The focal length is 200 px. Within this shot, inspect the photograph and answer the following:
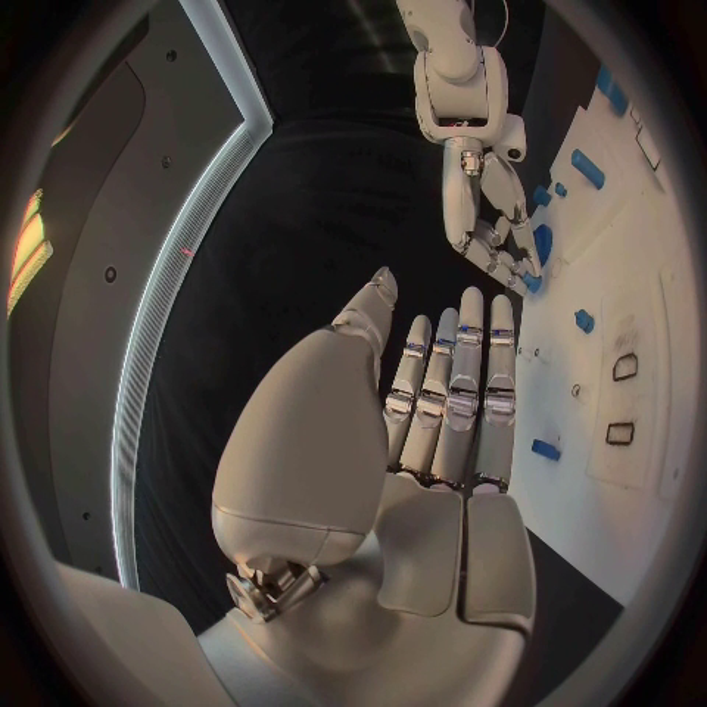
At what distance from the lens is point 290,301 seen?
27.84 inches

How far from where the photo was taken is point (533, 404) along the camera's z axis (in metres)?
0.171

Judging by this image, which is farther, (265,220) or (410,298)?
(265,220)

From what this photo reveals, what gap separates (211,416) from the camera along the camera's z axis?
0.694 m

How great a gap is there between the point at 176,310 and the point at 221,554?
1.081 meters

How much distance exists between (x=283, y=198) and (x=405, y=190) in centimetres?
58.4

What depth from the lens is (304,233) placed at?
2.486 ft

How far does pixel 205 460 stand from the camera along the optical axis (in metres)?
0.658

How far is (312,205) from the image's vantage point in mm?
780

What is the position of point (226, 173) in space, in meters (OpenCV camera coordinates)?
(-0.867, -0.972, 0.967)

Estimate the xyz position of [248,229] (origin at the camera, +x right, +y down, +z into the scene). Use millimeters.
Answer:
(-547, -512, 864)

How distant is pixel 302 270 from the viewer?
72.1 cm

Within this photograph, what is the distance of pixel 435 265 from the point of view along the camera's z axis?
0.603 metres

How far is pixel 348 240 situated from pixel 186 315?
93.4cm

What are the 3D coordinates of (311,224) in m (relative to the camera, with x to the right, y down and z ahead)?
(-0.184, -0.431, 0.757)

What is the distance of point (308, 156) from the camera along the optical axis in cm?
87.6

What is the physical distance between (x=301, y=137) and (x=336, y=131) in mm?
252

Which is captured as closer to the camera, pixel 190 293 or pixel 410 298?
pixel 410 298

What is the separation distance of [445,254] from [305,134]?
1.087 m

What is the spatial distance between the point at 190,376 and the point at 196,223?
0.795 metres
